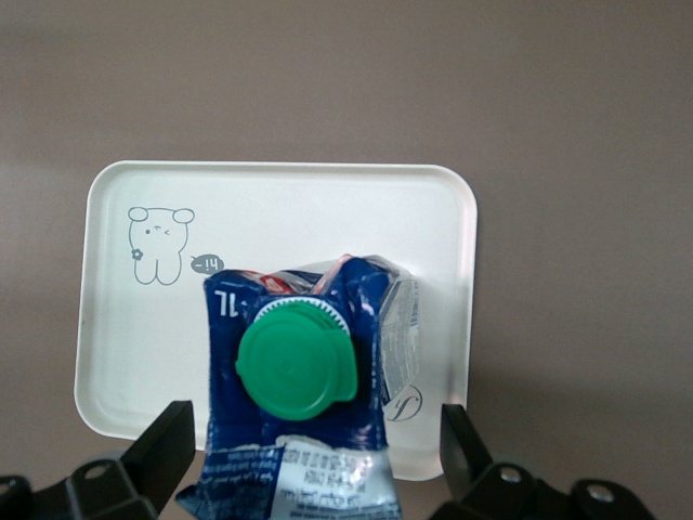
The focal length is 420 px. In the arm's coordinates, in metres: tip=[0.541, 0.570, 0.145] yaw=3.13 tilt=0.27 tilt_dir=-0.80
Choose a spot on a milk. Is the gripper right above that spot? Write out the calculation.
Milk: at (298, 369)
Where the gripper would land: (321, 414)
Gap right in the image ≈ 0.007 m (as if seen from straight overhead; perspective puts the point's pixel left of the landing spot)
Gap up in the image ≈ 0.027 m
Image right, in the arm's axes = (cos(yaw), sin(yaw)) = (cos(3.13), sin(3.13)) = (-1.000, 0.012)
Image up, in the arm's axes = (-sin(yaw), cos(yaw)) = (-0.012, -1.000)
Move = gap right × image right + gap up × image up = 0.007 × (-1.000, 0.012) + 0.027 × (-0.012, -1.000) = (-0.007, -0.027) m
Goal = tip + move = (0.541, 0.570) + (-0.007, -0.027) = (0.534, 0.543) m
Length of the move = √((-0.007)² + (-0.027)²) = 0.028 m
Lined up (within 0.02 m)? 0.028 ≥ 0.02, so no
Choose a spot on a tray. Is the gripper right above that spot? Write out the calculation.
Tray: at (283, 207)
Where the gripper would land: (321, 414)
Gap right in the image ≈ -0.065 m
Gap up in the image ≈ 0.114 m
Image right, in the arm's axes = (cos(yaw), sin(yaw)) = (cos(3.13), sin(3.13)) = (-1.000, 0.012)
Image up, in the arm's axes = (-sin(yaw), cos(yaw)) = (-0.012, -1.000)
Move = gap right × image right + gap up × image up = -0.065 × (-1.000, 0.012) + 0.114 × (-0.012, -1.000) = (0.064, -0.115) m
Goal = tip + move = (0.541, 0.570) + (0.064, -0.115) = (0.605, 0.455) m
Length of the move = √(0.064² + (-0.115)²) = 0.132 m
Lined up (within 0.02 m)? 0.132 ≥ 0.02, so no
